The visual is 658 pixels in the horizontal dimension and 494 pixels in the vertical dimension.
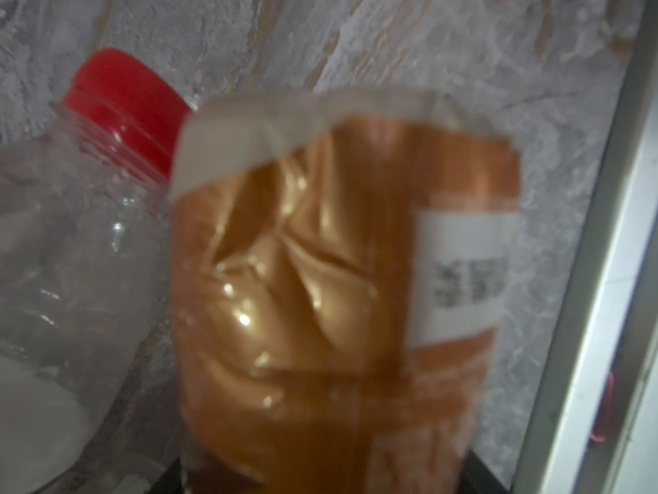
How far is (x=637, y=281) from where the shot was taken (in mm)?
86

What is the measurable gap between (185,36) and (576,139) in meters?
0.119

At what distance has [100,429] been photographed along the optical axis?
0.369 feet

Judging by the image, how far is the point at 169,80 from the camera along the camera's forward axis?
10.0 centimetres

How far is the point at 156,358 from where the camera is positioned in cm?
10.7

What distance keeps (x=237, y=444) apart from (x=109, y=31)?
4.94 inches

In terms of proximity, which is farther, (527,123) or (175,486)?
(527,123)

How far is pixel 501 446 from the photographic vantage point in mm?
92

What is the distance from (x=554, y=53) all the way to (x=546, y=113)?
14 millimetres

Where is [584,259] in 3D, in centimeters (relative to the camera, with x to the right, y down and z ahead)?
(7.2, 0.4, 8.7)

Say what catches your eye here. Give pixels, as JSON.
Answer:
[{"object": "crumpled brown bottle", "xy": [320, 288]}, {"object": "clear red-capped bottle", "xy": [20, 265]}]

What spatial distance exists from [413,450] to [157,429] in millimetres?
95

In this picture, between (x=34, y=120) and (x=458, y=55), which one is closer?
(x=458, y=55)

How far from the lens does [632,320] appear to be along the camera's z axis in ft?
0.285

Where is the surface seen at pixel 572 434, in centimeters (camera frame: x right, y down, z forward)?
(7.5, 5.4, 9.1)

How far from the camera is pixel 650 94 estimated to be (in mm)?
81

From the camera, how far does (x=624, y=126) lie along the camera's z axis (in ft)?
0.272

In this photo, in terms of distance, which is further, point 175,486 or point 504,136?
point 504,136
